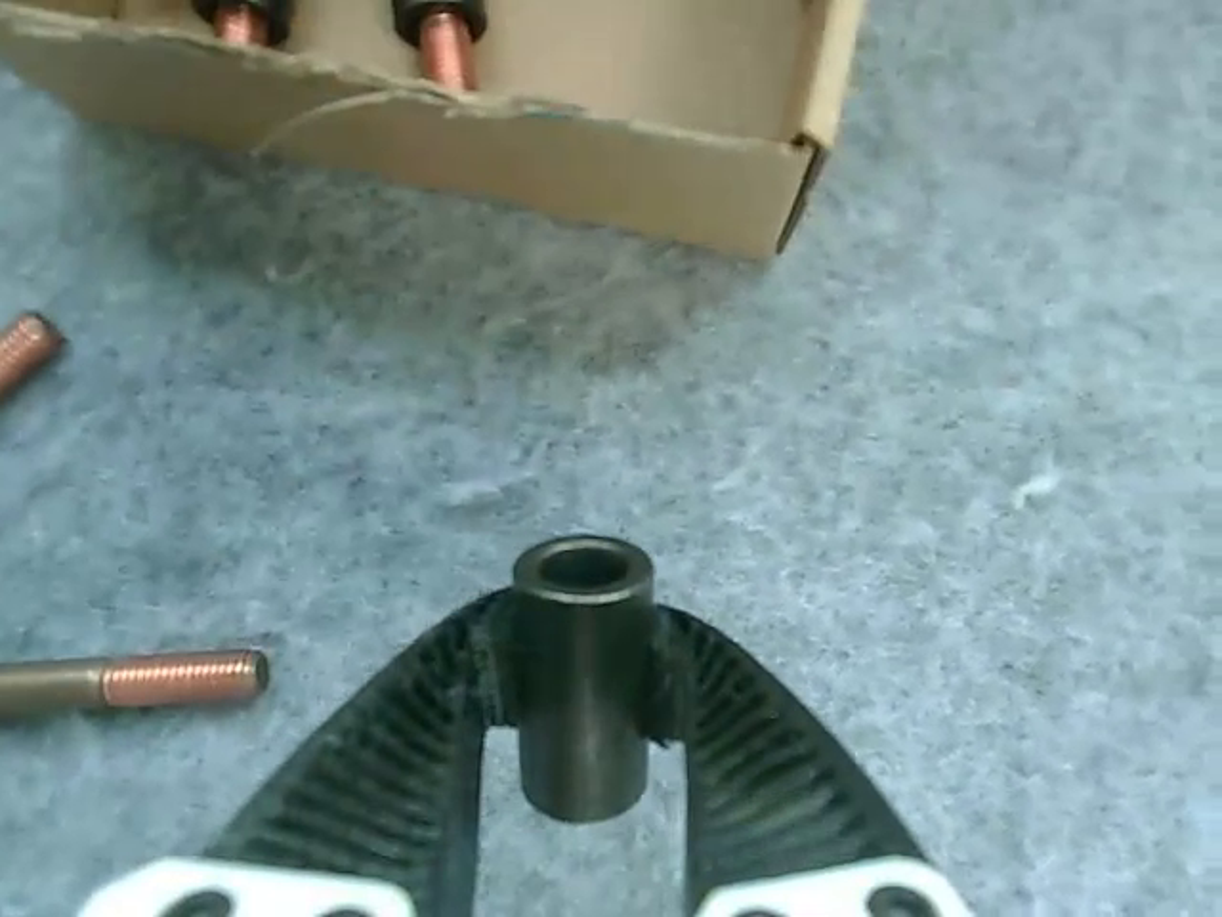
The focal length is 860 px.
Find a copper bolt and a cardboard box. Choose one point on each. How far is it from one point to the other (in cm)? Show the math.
Copper bolt: at (447, 48), depth ≈ 16.9 cm
Cardboard box: at (569, 113), depth ≈ 12.7 cm
Difference across the image ≈ 4.0 cm
Depth difference = 16.9 − 12.7 = 4.2 cm
Distance = √(difference across the image² + depth difference²) = √(4.0² + 4.2²) = 5.8 cm
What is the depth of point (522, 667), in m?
0.115
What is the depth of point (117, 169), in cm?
18.4
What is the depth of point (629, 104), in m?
0.179
